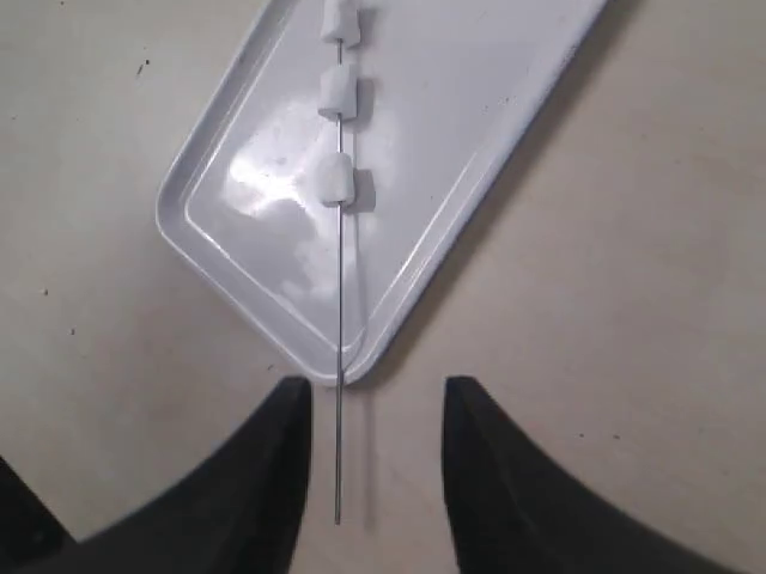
Prompt: What lateral offset do the fingertips have to make up to be aligned with the tray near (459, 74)? Round it.
Response: Right 4 cm.

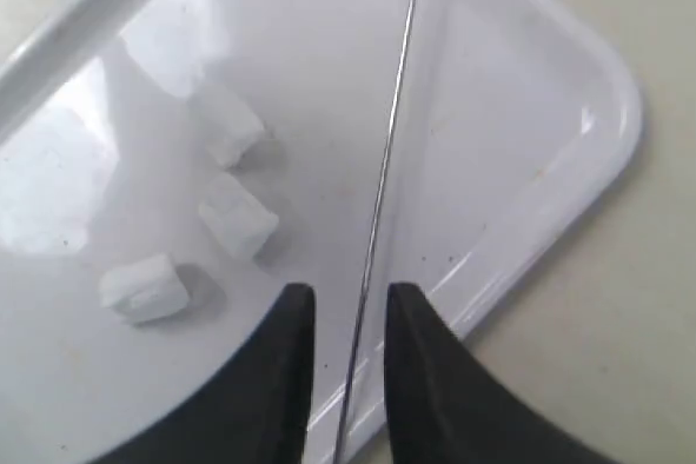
Prompt: What lateral offset do the fingertips have to make up to be aligned with the tray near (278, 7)? Round it.
Response: Left 3 cm.

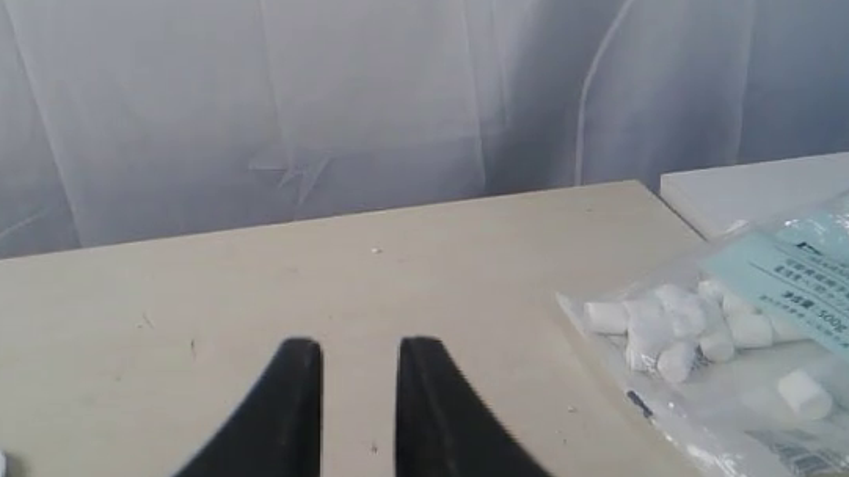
Prompt: What lateral offset do the fingertips have to make up to be aligned with the plastic bag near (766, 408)? Round it.
Response: Right 25 cm.

